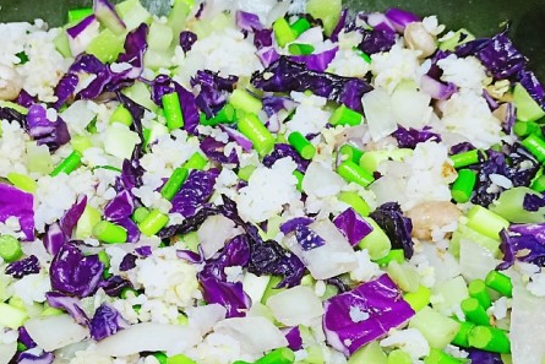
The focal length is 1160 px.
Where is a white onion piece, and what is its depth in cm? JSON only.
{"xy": [530, 332], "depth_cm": 36.4}
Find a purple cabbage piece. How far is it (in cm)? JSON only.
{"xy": [310, 81], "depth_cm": 41.7}
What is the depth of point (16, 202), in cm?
39.5
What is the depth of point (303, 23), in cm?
44.3
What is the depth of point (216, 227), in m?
0.39
